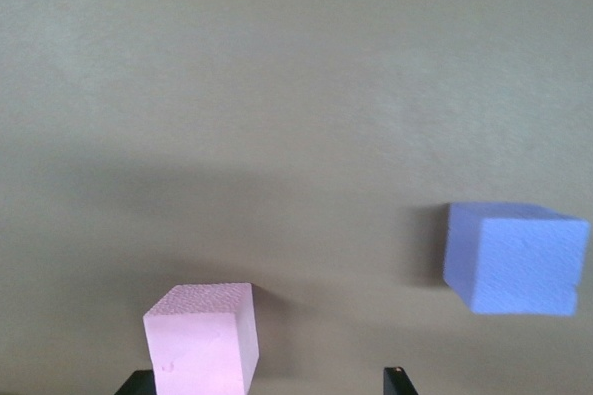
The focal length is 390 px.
To centre the pink block near (201, 326), which direction would be productive to pan, right or left? -> Left.
If I exchange the positions of the purple block near (515, 255) and the pink block near (201, 326), which way does the purple block near (515, 255) travel in this photo, right or left? -> Left.
If the purple block near (515, 255) is the target, which direction of camera turn would worsen the aim, right or left? -> Left.
